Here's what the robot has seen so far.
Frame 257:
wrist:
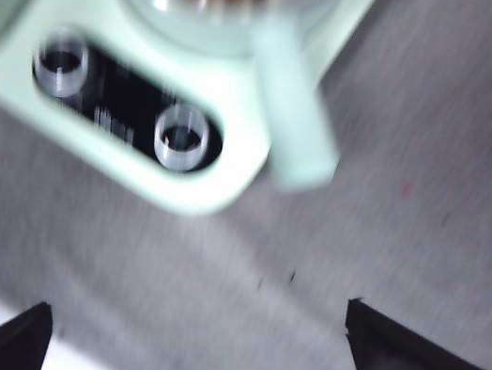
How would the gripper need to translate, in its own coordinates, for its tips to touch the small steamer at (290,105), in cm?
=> Travel 4.4 centimetres to the right, 4.6 centimetres up and 10.9 centimetres forward.
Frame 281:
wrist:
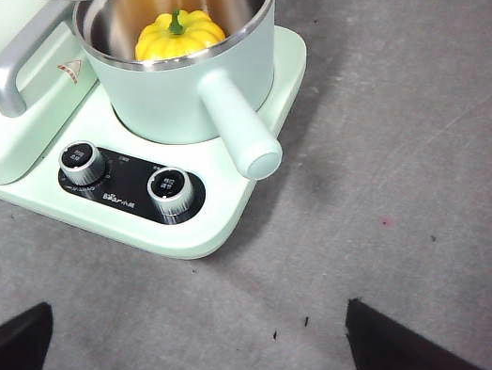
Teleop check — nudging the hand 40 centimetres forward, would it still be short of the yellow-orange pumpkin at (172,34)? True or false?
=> false
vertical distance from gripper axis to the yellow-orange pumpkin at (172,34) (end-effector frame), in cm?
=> Shift 8.3 centimetres up to line up.
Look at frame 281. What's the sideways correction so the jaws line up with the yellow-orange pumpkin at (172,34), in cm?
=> Probably 2.2 centimetres to the left.
